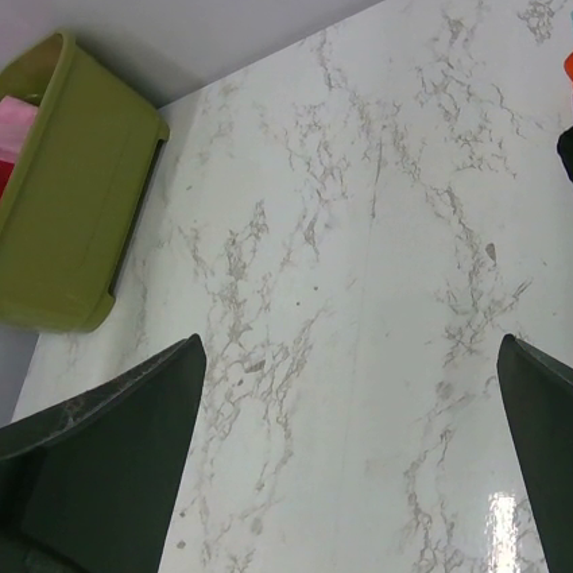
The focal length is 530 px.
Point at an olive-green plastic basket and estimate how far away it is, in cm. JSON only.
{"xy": [42, 270], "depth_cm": 59.5}
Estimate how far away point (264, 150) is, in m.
0.600
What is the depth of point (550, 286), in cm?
35.1
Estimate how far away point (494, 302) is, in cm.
37.1
